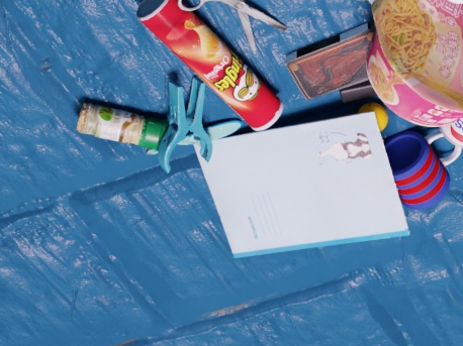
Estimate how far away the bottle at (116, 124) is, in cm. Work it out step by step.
Edges: (78, 116), (163, 136)
Actual size ~ 11.0 cm
Size in pixels = sqrt((163 - 78)**2 + (136 - 116)**2) = 87 px
Focal length ~ 930 px
Depth = focal length * actual size / size in pixels = 930 * 11.0 / 87 = 117.6 cm
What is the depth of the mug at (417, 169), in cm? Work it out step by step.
Edges: (407, 130), (430, 207)
Actual size ~ 10.7 cm
Size in pixels = sqrt((430 - 407)**2 + (207 - 130)**2) = 80 px
Depth = focal length * actual size / size in pixels = 930 * 10.7 / 80 = 124.4 cm
